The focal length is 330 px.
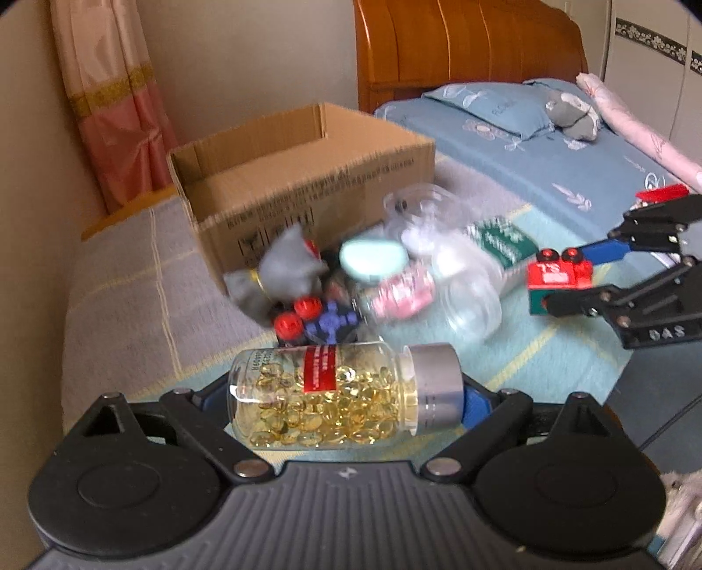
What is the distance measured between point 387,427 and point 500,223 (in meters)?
0.23

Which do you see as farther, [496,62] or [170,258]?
[496,62]

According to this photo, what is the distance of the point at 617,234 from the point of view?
194mm

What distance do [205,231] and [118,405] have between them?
168 mm

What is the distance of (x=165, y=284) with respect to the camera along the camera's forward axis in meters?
0.29

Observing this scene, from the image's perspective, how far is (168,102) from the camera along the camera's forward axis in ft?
2.63

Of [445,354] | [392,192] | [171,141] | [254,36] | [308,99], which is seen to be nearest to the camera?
[445,354]

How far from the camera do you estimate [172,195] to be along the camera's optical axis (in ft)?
1.36

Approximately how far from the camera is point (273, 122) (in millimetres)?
426

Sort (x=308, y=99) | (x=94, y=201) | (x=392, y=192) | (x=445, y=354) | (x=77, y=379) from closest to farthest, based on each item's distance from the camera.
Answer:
(x=445, y=354), (x=77, y=379), (x=392, y=192), (x=94, y=201), (x=308, y=99)

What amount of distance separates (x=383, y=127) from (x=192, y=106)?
2.802 ft

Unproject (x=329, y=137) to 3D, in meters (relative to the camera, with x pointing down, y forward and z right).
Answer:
(-0.247, 0.476, -0.030)

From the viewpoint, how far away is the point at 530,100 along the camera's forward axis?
0.89 m

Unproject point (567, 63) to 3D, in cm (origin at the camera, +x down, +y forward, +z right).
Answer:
(-137.7, 124.2, 130.3)

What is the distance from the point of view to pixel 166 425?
8.2cm

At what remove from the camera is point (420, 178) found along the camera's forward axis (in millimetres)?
321

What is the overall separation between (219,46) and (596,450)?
119.2 cm

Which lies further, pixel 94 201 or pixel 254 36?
pixel 254 36

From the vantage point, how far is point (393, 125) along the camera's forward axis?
34.3cm

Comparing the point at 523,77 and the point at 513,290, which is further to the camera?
the point at 523,77

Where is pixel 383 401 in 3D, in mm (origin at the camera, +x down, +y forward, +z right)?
(37, 107, 12)

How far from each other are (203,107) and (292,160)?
744mm

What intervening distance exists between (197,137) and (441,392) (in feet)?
3.76
